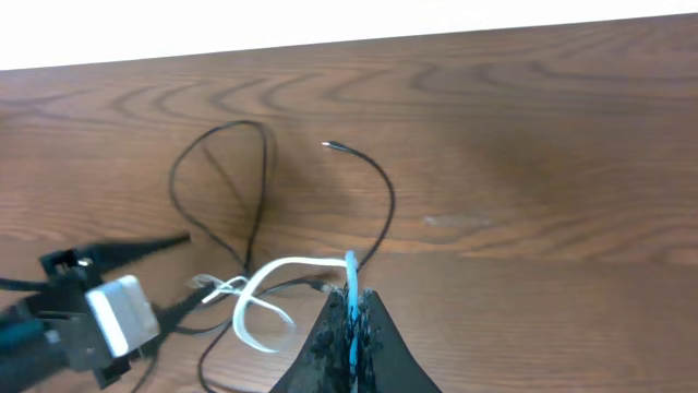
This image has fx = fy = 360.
Compute the depth of the point at column 338, row 361 in camera coordinates.
6.6 cm.
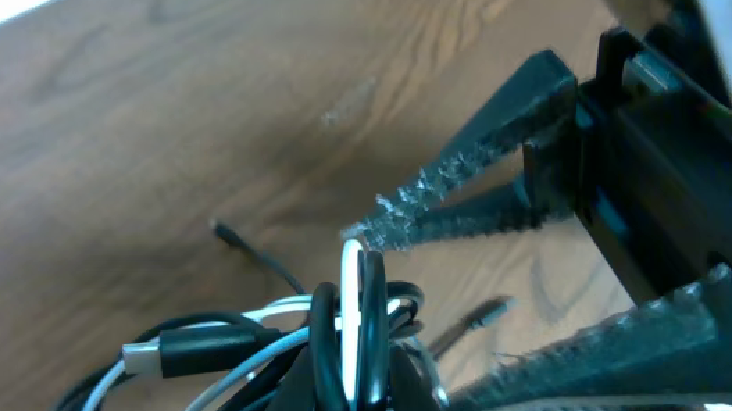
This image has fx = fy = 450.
Compute the depth of the point at column 724, row 232 in camera coordinates.
9.7 cm.
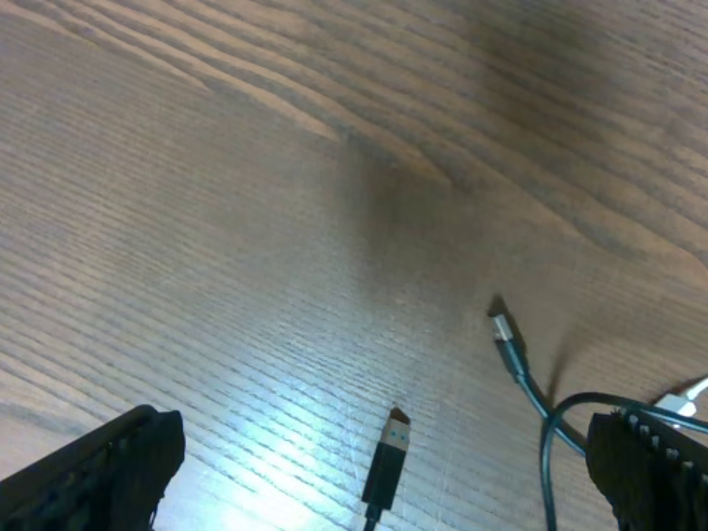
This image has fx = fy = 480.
Compute the depth of the point at column 416, row 273 in camera coordinates.
24.4 cm.
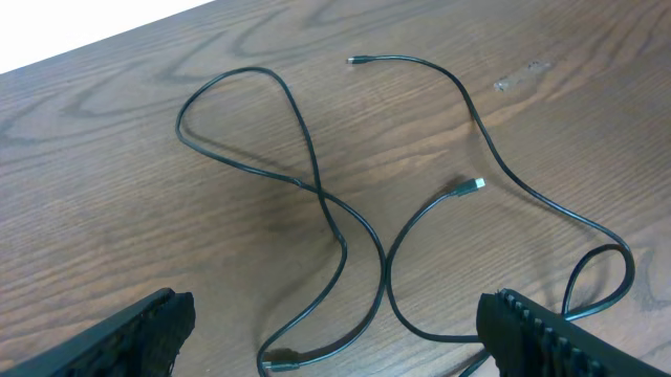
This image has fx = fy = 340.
Compute the depth of the point at column 495, row 154 in camera coordinates.
36.4 cm.
